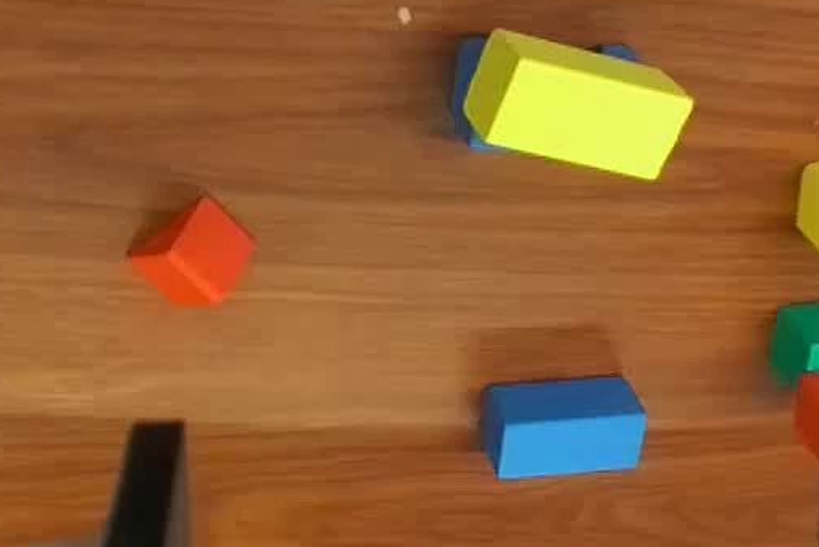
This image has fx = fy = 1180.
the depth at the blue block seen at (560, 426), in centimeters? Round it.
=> 49 centimeters
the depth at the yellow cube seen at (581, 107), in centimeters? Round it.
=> 37 centimeters
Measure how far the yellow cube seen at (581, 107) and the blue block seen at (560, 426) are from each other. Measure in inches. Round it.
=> 7 inches
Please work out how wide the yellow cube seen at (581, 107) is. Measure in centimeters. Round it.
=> 3 centimeters
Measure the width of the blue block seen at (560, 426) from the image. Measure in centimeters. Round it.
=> 4 centimeters
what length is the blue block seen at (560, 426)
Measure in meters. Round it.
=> 0.07 meters
